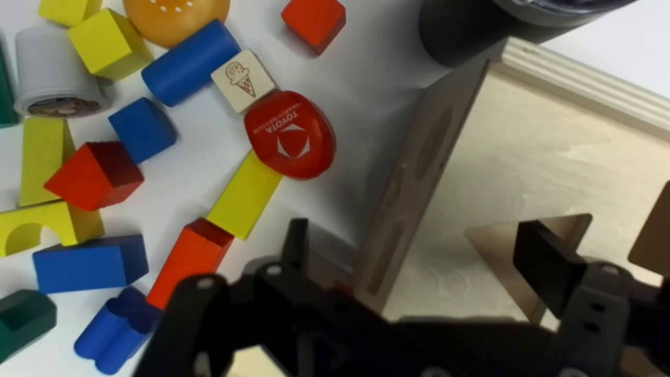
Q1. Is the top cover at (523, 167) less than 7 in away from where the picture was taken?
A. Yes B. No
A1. A. Yes

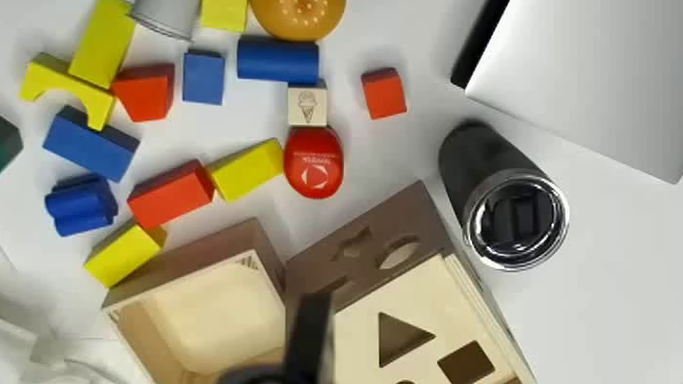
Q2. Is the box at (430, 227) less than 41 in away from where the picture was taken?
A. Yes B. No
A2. A. Yes

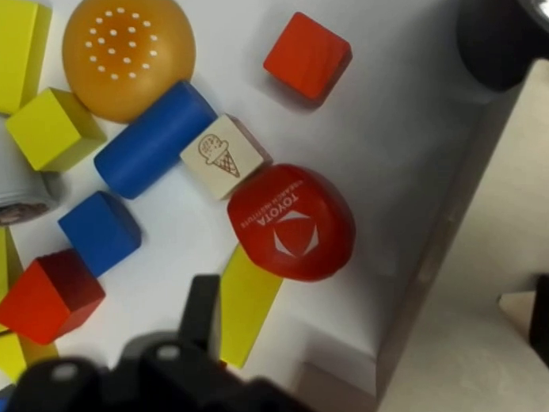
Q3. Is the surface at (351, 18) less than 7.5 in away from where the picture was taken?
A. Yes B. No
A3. B. No

